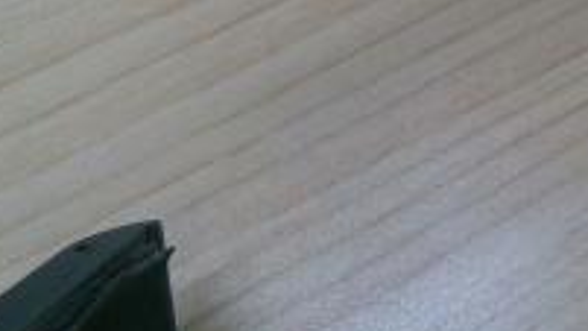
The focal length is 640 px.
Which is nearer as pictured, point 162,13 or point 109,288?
point 109,288

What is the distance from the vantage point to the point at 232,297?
0.356 ft

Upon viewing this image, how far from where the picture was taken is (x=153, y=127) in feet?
0.420

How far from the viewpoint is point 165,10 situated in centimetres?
14.2

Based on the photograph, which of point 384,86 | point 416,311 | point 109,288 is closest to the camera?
point 109,288

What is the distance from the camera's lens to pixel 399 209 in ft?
0.364

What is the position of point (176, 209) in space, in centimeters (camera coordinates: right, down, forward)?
(-2.0, 0.8, 11.8)

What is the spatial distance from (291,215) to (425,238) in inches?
0.95

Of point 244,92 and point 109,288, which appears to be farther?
point 244,92

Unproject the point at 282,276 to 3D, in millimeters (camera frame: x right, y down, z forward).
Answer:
(-2, 19, 109)

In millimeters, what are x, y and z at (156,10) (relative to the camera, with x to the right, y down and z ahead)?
(-28, -32, 143)

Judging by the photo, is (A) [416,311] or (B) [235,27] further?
(B) [235,27]

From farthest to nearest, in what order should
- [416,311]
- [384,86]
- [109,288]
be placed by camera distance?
1. [384,86]
2. [416,311]
3. [109,288]

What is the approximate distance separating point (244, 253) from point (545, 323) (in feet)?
0.171

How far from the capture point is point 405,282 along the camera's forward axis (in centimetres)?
10.4

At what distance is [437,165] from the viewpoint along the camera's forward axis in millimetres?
114

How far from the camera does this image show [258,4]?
0.456 feet

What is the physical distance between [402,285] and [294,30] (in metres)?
0.059

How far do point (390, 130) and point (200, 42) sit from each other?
1.74 inches

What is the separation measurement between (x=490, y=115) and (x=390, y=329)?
0.148 ft

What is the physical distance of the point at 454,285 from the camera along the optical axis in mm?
102

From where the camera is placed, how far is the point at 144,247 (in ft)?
0.280
